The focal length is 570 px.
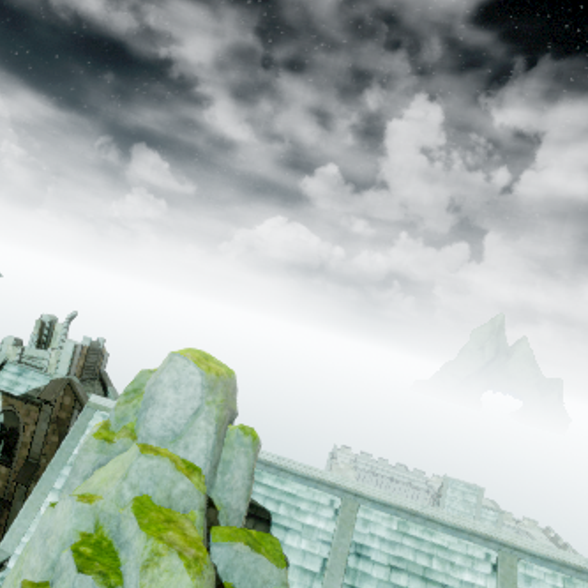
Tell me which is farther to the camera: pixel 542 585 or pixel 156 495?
pixel 542 585

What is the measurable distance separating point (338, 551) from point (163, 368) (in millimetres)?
11682

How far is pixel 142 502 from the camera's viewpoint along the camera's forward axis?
11.2m

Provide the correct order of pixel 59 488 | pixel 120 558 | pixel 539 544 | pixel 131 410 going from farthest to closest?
pixel 539 544 → pixel 59 488 → pixel 131 410 → pixel 120 558

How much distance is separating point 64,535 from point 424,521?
16.1 m

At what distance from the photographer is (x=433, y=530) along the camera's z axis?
75.5 feet

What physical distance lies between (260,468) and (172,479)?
1246cm

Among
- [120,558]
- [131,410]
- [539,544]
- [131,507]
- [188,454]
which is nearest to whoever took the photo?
[120,558]

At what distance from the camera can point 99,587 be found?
9525 millimetres

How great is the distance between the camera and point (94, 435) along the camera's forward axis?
46.9 ft

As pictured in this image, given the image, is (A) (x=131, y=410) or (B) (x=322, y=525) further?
(B) (x=322, y=525)

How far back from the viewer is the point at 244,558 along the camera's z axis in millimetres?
12127

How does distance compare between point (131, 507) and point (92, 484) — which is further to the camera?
point (92, 484)

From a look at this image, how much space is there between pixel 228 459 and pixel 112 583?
5032mm

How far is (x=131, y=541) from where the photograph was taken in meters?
10.3

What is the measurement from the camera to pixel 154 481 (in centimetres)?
1162

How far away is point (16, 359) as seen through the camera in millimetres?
30084

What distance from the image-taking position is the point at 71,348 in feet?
98.0

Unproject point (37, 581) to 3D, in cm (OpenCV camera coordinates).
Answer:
(-539, 609, 1076)

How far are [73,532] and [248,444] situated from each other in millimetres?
5082

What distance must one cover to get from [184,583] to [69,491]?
5529mm

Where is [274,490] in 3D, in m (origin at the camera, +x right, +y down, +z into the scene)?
(-0.96, 8.23, 23.19)

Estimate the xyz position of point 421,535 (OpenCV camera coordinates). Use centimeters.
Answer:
(475, 959, 2279)
